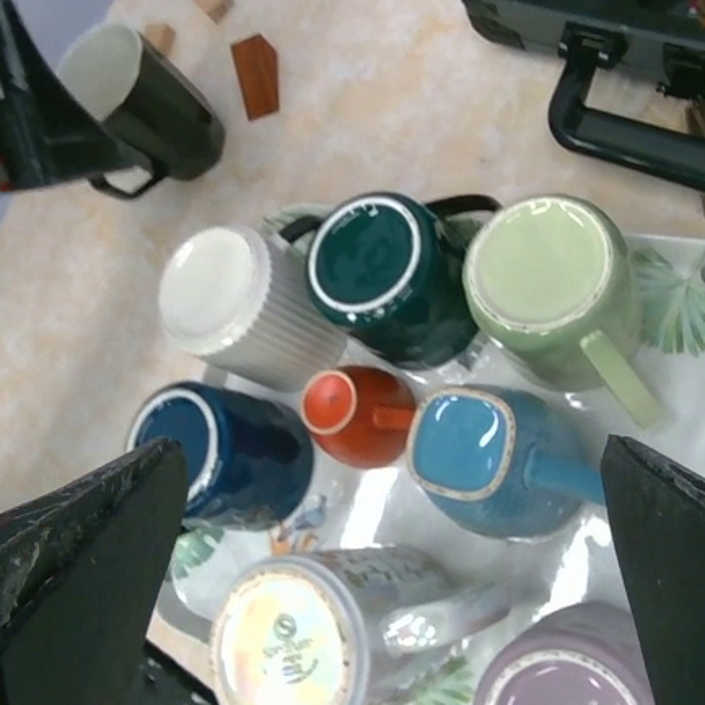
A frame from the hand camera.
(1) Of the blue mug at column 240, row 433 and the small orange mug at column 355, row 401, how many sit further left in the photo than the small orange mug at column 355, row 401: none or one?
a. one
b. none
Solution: a.
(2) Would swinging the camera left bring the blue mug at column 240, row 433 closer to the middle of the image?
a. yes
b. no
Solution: a.
